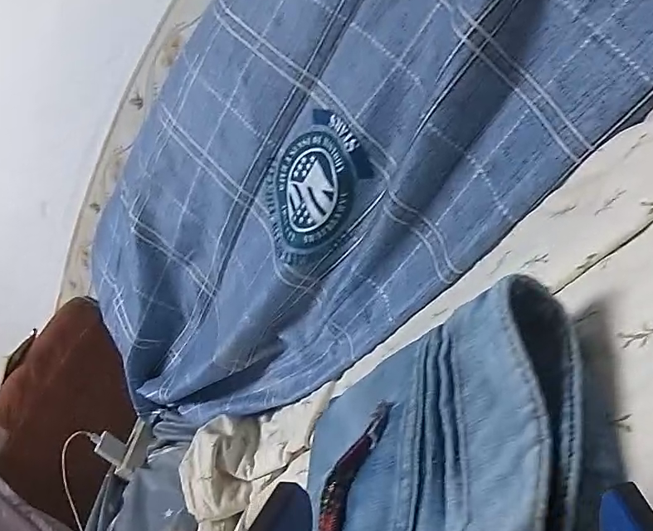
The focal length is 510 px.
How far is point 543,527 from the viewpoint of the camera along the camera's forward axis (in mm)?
140

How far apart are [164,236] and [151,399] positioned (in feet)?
0.80

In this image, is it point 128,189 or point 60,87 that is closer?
point 128,189

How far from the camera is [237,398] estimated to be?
0.68 m

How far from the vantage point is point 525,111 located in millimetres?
381

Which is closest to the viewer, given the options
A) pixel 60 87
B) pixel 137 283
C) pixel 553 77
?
pixel 553 77

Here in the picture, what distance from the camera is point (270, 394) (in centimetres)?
64.1

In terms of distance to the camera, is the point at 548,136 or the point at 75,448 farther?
the point at 75,448

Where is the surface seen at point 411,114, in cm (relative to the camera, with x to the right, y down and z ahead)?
(7.2, -13.8, 44.7)

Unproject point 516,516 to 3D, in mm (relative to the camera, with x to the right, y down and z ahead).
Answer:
(64, 87, 152)

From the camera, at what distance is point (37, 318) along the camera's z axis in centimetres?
141.9

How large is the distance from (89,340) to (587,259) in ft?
3.97

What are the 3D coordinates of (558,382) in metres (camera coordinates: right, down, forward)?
(0.100, 0.049, 0.200)

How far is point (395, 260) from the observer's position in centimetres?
48.6

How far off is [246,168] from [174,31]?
434 mm

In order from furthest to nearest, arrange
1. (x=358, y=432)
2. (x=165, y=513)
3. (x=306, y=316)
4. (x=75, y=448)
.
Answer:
(x=75, y=448) → (x=165, y=513) → (x=306, y=316) → (x=358, y=432)

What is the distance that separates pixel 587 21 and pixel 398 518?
1.230 feet

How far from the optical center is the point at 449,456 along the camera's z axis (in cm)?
20.6

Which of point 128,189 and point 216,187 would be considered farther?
point 128,189

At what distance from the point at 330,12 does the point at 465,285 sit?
0.983 feet

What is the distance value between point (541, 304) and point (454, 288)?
0.21 metres

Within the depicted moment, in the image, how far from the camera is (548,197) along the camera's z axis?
1.213 ft

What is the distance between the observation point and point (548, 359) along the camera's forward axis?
20.9cm
